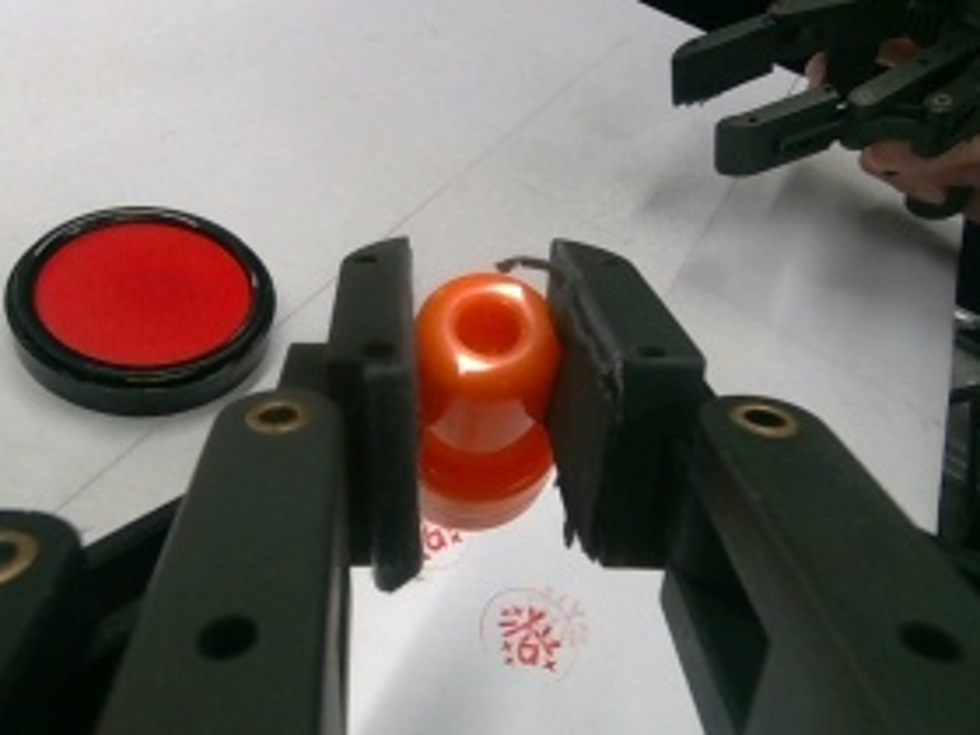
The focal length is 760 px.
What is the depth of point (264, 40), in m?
0.33
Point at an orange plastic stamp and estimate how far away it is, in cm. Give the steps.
Location: (484, 334)
Edge pixels: (488, 274), (488, 526)
Size in the image = 526 - 274 = 252 px
True size: about 3.7 cm
Distance from the camera = focal length * true size / size in the image = 760 * 3.7 / 252 = 11.2 cm
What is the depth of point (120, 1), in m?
0.32
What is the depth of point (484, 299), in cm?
10.4
